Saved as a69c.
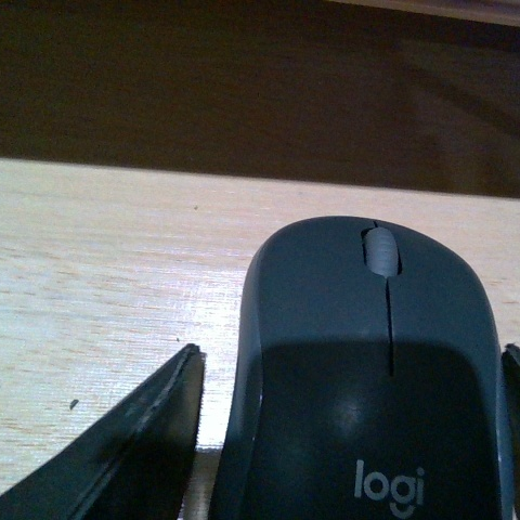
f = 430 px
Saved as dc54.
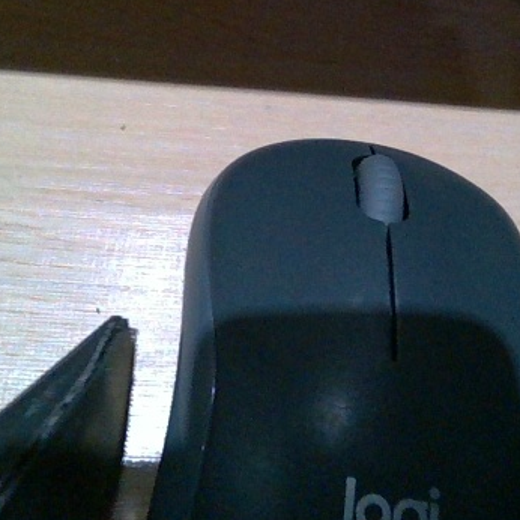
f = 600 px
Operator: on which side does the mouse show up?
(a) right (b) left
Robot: (a) right
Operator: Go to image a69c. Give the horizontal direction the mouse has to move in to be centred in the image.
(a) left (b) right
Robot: (a) left
